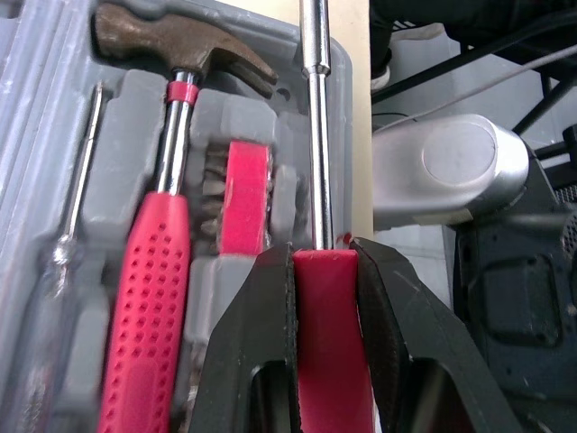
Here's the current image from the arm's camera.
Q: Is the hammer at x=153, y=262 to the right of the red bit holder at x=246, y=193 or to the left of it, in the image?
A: left
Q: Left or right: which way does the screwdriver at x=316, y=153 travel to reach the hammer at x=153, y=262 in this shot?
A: left
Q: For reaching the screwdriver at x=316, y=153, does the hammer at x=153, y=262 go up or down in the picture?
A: up
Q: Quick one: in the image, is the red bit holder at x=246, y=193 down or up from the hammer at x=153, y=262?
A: up
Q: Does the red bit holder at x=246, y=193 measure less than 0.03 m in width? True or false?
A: true
